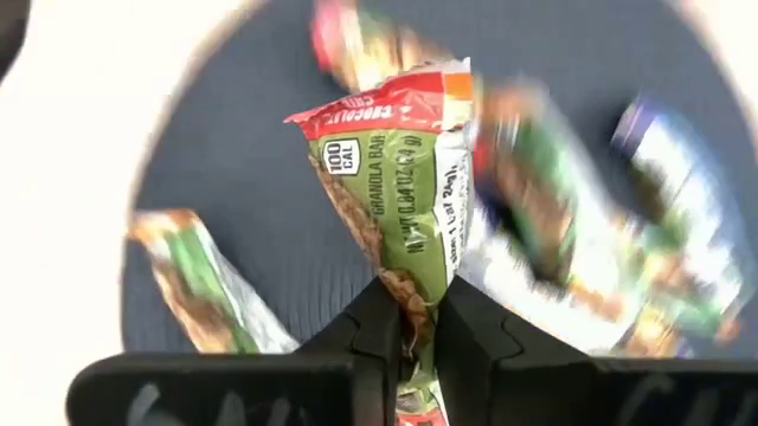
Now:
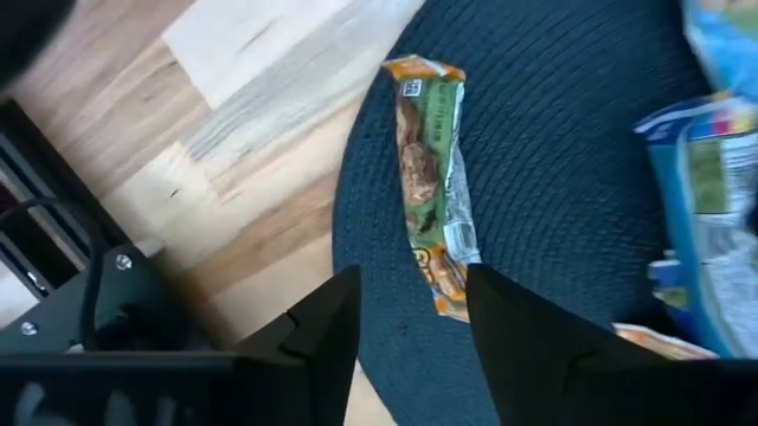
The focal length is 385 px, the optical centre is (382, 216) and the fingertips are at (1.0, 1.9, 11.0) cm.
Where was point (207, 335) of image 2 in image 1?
out of view
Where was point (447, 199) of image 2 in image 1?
[251, 334]
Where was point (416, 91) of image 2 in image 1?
[166, 252]
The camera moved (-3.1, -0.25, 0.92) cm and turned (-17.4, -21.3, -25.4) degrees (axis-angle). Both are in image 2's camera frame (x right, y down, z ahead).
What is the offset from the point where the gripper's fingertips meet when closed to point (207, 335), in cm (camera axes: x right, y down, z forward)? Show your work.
Match in image 1: out of view, so can't triangulate
Estimated depth: about 27.1 cm
Right of the camera = (x - centre x) * depth / focal length = (207 - 382) * 27.1 / 385 = -12.3 cm
Down from the camera = (y - centre y) * depth / focal length = (335 - 216) * 27.1 / 385 = 8.4 cm
From the fingertips = (right, down, depth) - fingertips = (-12.3, 8.4, 27.1) - (1.0, 1.9, 11.0) = (-13.3, 6.5, 16.1) cm
Between the fingers? no
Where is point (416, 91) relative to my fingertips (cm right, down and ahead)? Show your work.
Match in image 1: (166, 252)
Lens distortion: small
Without the rotation = (166, 252) rotated by (17.4, 21.3, 25.4) degrees = (349, 79)
Disparity in x = 349 - 416 = -67 px
Pixels from centre = 349 - 382 = -33 px
Depth = (focal length * move right - pixels from centre * move ahead) / disparity = (385 * (-3.1) - (-33) * 0.92) / (-67) = (-1193.5 - (-30.36)) / (-67) = -1163.14 / (-67) = 17.4 cm
Right of the camera = (x - centre x) * depth / focal length = (416 - 382) * 17.4 / 385 = 1.5 cm
Down from the camera = (y - centre y) * depth / focal length = (91 - 216) * 17.4 / 385 = -5.6 cm
From the fingertips = (right, down, depth) - fingertips = (1.5, -5.6, 17.4) - (1.0, 1.9, 11.0) = (0.5, -7.5, 6.4) cm
Between the fingers? no
